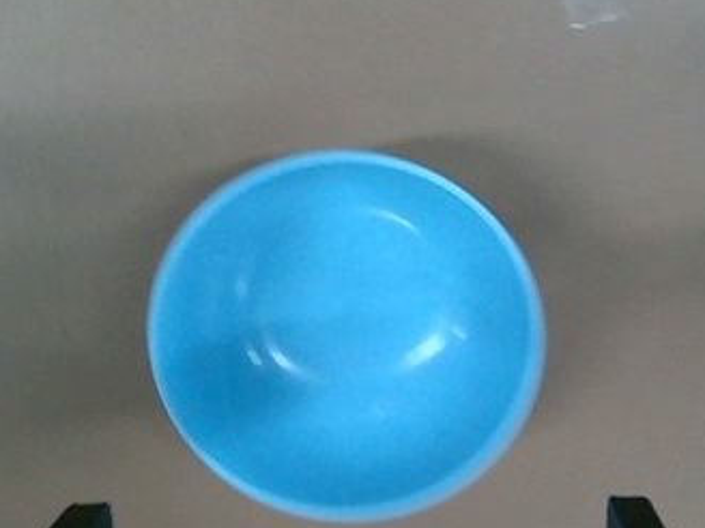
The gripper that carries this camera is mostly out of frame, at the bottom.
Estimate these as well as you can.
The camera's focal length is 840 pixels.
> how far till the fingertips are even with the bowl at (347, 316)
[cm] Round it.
17 cm
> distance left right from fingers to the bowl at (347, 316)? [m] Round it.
0.02 m to the left
